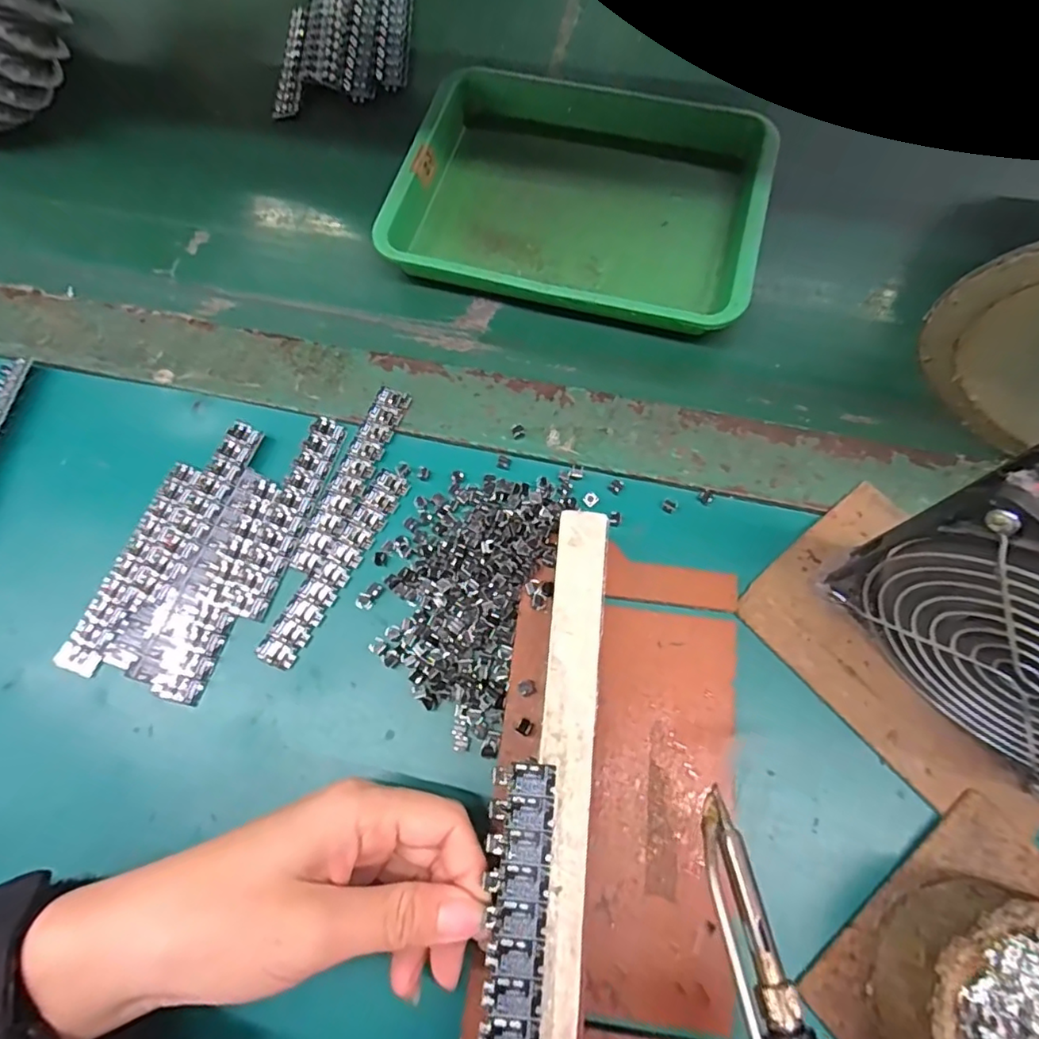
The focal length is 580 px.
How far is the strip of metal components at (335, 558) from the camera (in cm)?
28.9
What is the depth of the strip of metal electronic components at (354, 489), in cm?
30.4
